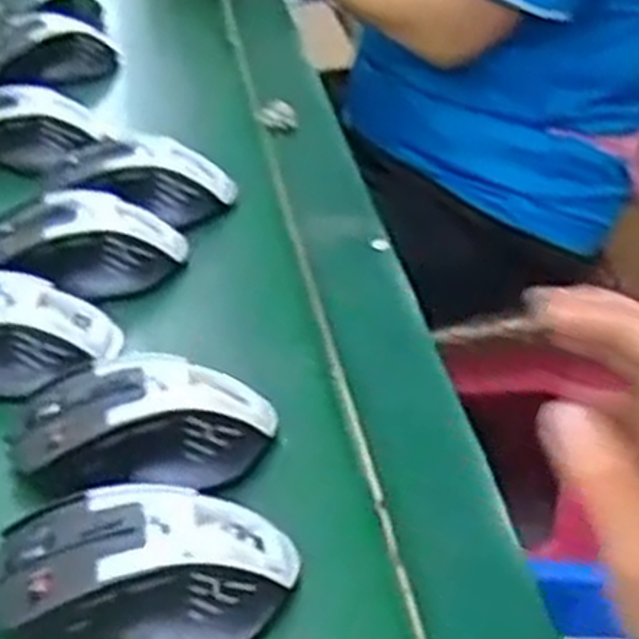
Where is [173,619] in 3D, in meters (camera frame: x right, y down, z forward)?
(-0.053, 0.109, 0.403)

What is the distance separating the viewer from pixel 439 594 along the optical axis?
17.20 inches

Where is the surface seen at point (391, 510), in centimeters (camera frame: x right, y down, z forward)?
(3.0, 8.0, 47.4)

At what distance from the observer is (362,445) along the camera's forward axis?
50.3cm

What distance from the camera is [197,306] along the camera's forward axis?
2.045 feet

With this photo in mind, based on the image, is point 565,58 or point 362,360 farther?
point 565,58

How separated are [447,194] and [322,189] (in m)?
0.344

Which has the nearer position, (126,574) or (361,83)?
(126,574)

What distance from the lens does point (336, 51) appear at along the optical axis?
1.389 meters

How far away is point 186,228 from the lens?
0.678 metres

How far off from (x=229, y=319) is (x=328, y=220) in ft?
0.324

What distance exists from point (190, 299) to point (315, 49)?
0.845 metres

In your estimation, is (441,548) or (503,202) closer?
(441,548)

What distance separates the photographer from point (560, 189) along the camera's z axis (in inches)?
40.48

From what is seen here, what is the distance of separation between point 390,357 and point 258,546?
5.96 inches

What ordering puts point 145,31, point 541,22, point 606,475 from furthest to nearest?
point 145,31 > point 541,22 > point 606,475

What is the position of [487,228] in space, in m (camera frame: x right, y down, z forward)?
(0.147, -0.079, 1.032)

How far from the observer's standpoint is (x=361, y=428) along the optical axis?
1.688 feet

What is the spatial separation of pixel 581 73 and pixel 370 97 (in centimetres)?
18.7

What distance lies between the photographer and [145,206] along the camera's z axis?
2.210ft

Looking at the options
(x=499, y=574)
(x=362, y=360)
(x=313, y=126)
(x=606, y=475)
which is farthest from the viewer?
(x=313, y=126)

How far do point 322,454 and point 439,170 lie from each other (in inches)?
22.73

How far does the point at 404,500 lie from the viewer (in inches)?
18.77
